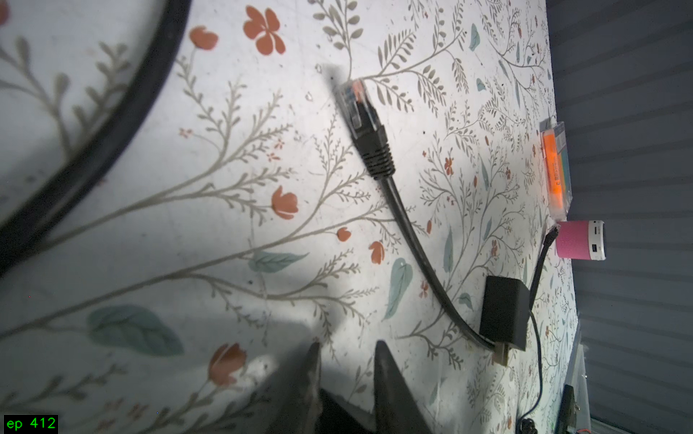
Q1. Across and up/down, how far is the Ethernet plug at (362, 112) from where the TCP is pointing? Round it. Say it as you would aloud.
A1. right one centimetre, then up eight centimetres

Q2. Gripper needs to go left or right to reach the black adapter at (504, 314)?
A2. right

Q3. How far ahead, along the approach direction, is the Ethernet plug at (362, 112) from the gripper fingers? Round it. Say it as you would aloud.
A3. five centimetres

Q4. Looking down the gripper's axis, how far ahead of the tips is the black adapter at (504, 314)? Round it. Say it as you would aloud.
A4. eight centimetres

